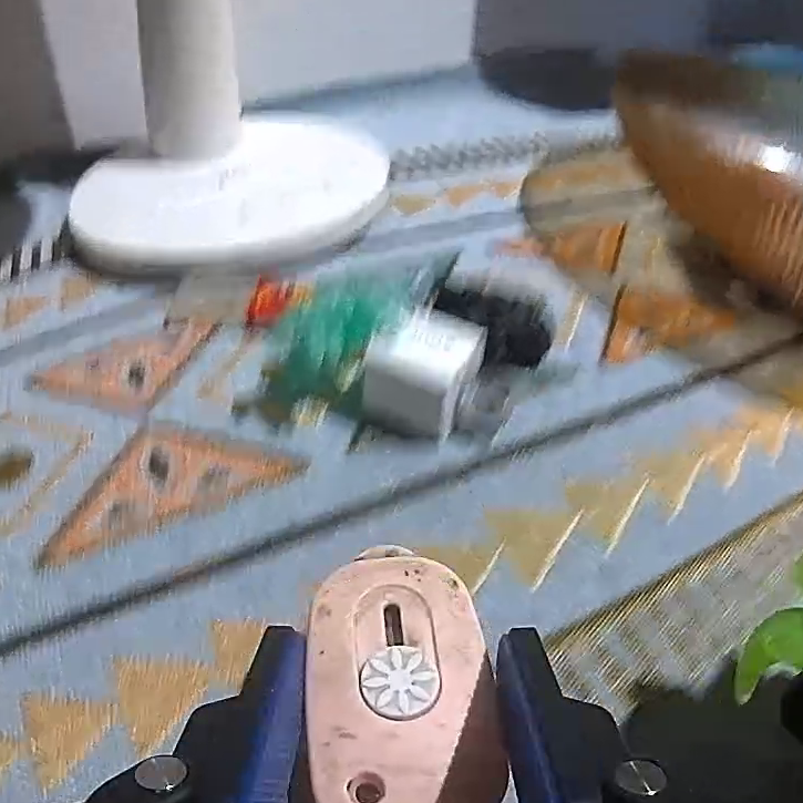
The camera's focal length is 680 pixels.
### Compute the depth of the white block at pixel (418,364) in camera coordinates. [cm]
20

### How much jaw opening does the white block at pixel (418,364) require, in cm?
3

